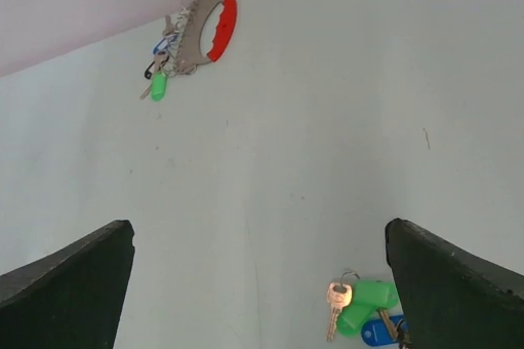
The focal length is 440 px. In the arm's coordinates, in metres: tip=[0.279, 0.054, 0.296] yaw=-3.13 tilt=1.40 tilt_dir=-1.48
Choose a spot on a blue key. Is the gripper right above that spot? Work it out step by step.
Blue key: pixel (374, 333)
Where the gripper would land: (398, 344)
Error right in the picture ≈ -0.019 m
Error up in the picture ≈ 0.009 m
Picture right, in the arm's axes = (cos(yaw), sin(yaw)) = (cos(-3.13), sin(-3.13)) = (-1.000, -0.012)
Picture up, in the arm's axes = (-sin(yaw), cos(yaw)) = (0.012, -1.000)
Move = error right × picture right + error up × picture up = -0.019 × (-1.000, -0.012) + 0.009 × (0.012, -1.000) = (0.019, -0.009) m
Target = tip + move = (0.279, 0.054) + (0.019, -0.009) = (0.298, 0.045) m
Distance to move = √(0.019² + (-0.009)²) = 0.021 m
Lined up (within 0.02 m)? 0.021 ≥ 0.02, so no
